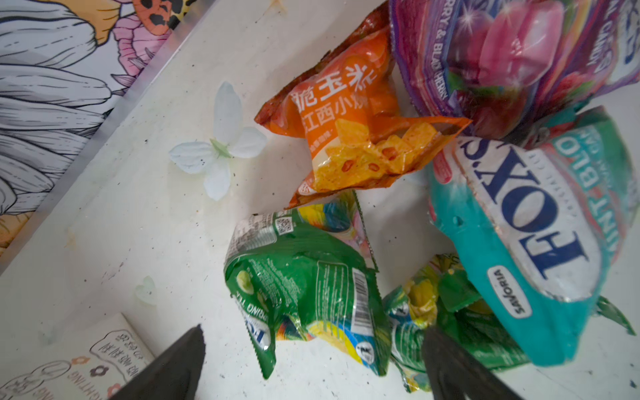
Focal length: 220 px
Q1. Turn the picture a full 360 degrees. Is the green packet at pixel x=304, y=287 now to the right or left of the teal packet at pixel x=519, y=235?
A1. left

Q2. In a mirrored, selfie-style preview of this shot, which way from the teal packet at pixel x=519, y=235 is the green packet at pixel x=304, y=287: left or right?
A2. right

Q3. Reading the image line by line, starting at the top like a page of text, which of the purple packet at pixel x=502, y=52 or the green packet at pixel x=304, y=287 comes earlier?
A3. the purple packet

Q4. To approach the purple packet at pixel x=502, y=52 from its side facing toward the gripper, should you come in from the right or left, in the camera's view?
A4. left

